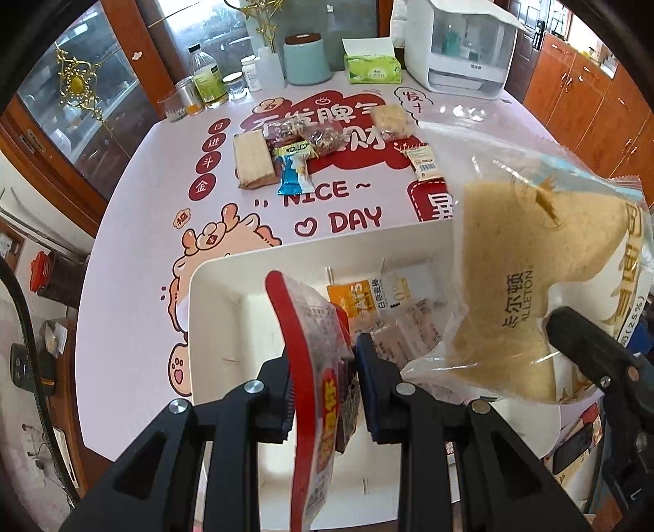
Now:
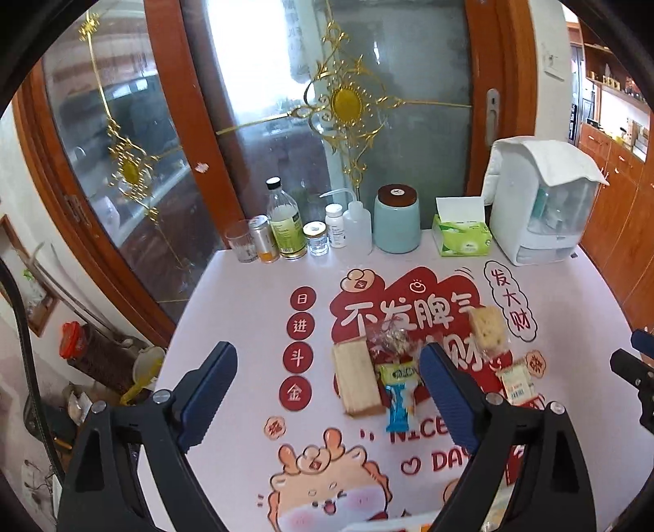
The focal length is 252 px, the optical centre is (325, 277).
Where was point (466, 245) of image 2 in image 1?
[373, 71]
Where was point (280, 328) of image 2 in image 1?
[197, 149]
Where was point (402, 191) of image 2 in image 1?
[306, 35]
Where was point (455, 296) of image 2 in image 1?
[359, 104]
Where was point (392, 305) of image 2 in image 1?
[296, 114]
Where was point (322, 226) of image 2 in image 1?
[239, 74]
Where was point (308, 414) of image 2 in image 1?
[210, 198]
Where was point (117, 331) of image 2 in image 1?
[81, 252]
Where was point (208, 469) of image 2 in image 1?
[126, 280]
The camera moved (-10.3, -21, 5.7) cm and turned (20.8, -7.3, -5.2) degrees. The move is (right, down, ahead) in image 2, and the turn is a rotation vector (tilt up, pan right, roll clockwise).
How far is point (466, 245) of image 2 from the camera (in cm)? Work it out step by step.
Match in image 1: (373, 71)
Lens distortion: too large to triangulate
Depth by eye ≈ 49.3 cm
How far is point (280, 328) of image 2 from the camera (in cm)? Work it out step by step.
Match in image 1: (197, 149)
Lens distortion: too large to triangulate
Depth by eye ≈ 46.9 cm
